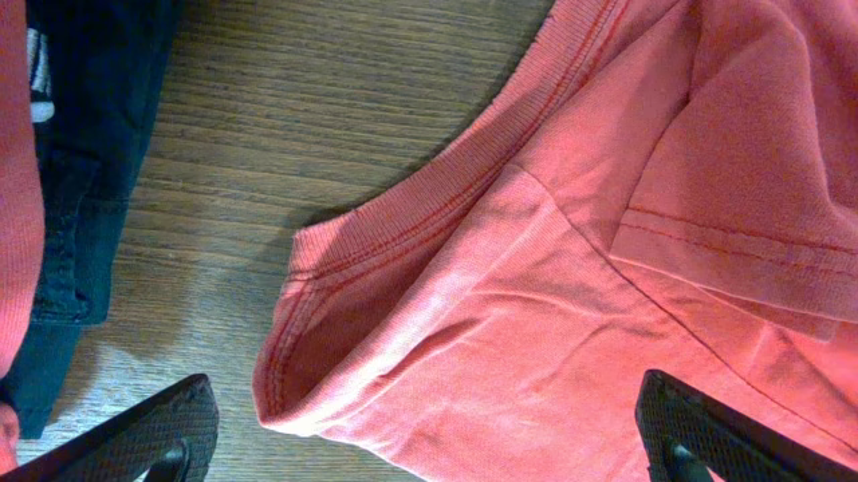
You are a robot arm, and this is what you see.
If the robot picked up the T-shirt @ 618,240 and carried it to the red fabric @ 22,216, would that object end up farther from the camera or closer to it than where it started? Closer
If the robot picked up the dark garment @ 109,34, would it need to carry it left or right to reach the T-shirt @ 618,240? Right
With respect to the camera, is the dark garment @ 109,34 moved farther or closer when it's brought to the T-shirt @ 618,240? Farther
If someone slid the dark garment @ 109,34 over to the red fabric @ 22,216, would it travel up or down in the frame? Down
which way should the gripper go, right or left, to line up with the red fabric @ 22,216? Left
